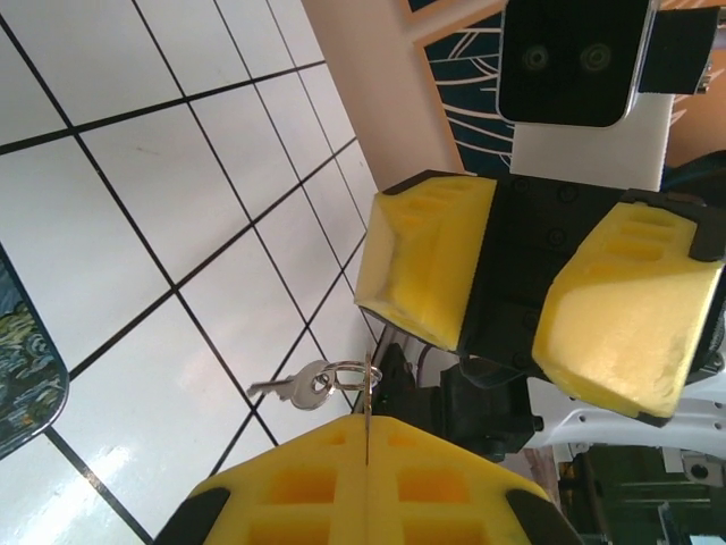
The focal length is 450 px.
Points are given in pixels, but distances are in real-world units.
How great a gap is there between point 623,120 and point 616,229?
57 mm

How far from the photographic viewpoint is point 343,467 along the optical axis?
70mm

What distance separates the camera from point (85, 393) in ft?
0.689

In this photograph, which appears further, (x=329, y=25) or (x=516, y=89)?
(x=329, y=25)

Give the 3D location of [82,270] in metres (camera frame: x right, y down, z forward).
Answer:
(-0.139, -0.002, 0.222)

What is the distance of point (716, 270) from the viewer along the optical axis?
87 millimetres

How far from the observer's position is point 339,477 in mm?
67

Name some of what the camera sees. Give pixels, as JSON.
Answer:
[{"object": "thin grey metal key", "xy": [366, 392]}]

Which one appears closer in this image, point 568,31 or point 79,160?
point 568,31

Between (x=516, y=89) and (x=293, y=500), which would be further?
(x=516, y=89)

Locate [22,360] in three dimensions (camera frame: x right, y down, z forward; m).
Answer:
(-0.095, 0.024, 0.124)

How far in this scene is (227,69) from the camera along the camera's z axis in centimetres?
37.0

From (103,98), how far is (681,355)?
29.4 centimetres

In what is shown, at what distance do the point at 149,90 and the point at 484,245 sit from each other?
25.0 cm

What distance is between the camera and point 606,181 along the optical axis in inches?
5.89

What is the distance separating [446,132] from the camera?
61.4cm

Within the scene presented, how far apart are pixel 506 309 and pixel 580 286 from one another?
0.259 feet

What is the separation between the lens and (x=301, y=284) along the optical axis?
0.396m
